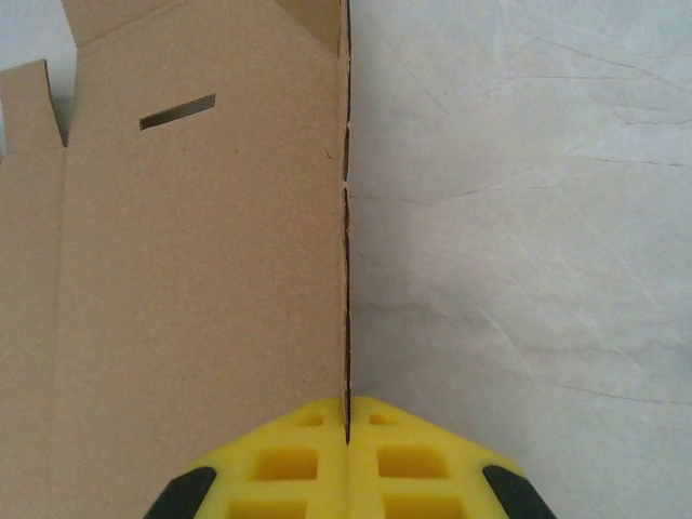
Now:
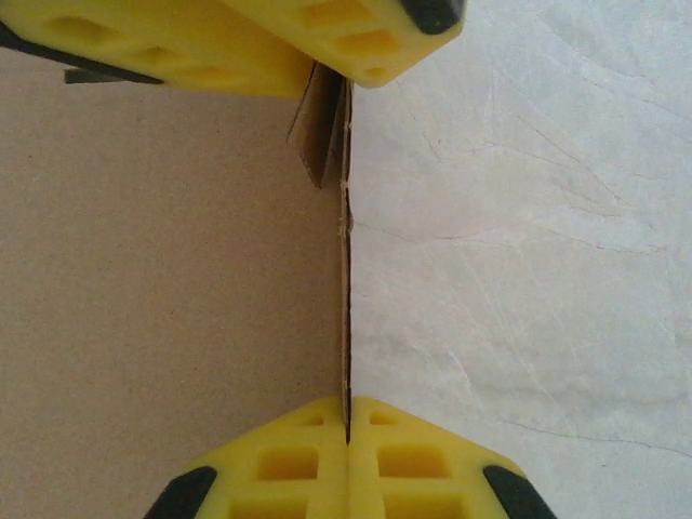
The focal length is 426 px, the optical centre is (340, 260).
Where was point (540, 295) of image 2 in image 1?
[593, 237]
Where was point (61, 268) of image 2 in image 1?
[134, 281]
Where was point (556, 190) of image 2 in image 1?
[601, 110]
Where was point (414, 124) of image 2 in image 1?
[415, 84]
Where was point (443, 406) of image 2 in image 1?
[484, 372]
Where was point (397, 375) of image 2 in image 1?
[428, 344]
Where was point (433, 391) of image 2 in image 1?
[470, 358]
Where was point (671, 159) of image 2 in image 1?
out of view
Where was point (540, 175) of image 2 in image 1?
[576, 98]
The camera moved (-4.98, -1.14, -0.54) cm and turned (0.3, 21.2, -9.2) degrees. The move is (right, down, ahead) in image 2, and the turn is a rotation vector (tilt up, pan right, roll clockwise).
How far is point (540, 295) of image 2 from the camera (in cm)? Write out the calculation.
In image 1: (593, 237)
Lens distortion: small
Without the rotation = (593, 237) rotated by (-0.3, -21.2, 9.2) degrees = (412, 266)
Parallax in x = 412 - 540 = -128 px
Pixels from centre = 412 - 340 = 72 px
Depth = (focal length * move right - pixels from centre * move ahead) / parallax = (426 * (-4.98) - 72 * (-0.54)) / (-128) = (-2121.48 - (-38.88)) / (-128) = -2082.6 / (-128) = 16.3 cm
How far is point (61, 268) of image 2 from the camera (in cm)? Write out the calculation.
In image 1: (134, 281)
Lens distortion: small
Without the rotation = (134, 281) rotated by (-0.3, -21.2, 9.2) degrees = (-118, 231)
Parallax in x = -118 - 61 = -179 px
Pixels from centre = -118 - 340 = -458 px
Depth = (focal length * move right - pixels from centre * move ahead) / parallax = (426 * (-4.98) - (-458) * (-0.54)) / (-179) = (-2121.48 - 247.32) / (-179) = -2368.8 / (-179) = 13.2 cm
